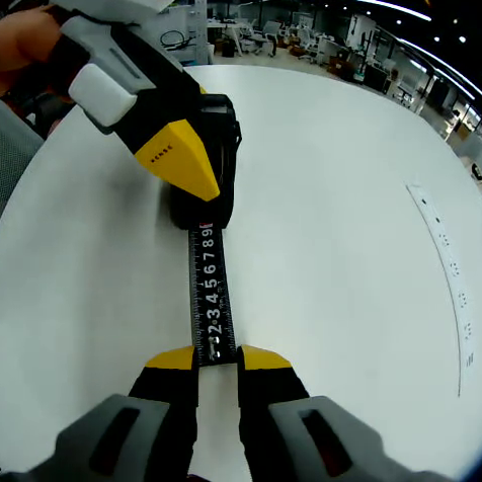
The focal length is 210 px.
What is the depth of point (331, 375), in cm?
11.3
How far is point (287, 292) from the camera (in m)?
0.14
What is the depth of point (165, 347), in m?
0.12
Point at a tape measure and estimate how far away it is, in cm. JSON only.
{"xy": [214, 339], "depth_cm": 11.3}
